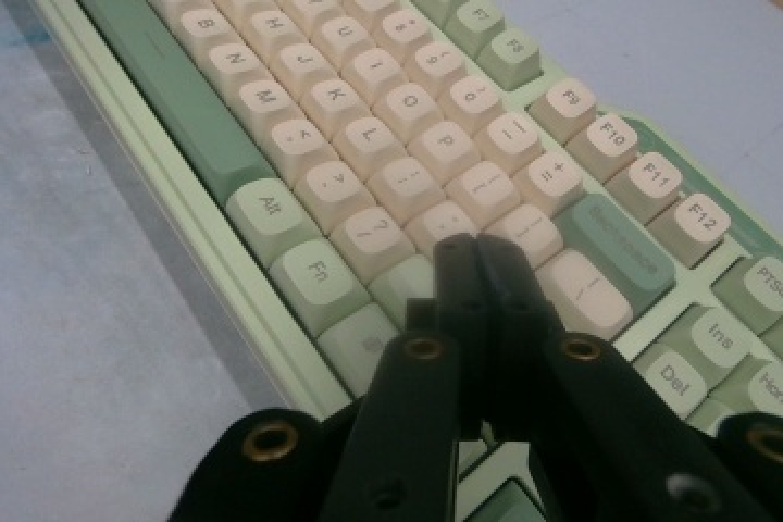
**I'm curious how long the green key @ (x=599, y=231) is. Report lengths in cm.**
about 3.3 cm

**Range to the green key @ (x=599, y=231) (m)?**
about 0.137 m

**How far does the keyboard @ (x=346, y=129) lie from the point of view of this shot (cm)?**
about 14.3 cm

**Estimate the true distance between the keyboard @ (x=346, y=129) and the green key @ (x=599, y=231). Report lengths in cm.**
about 8.1 cm

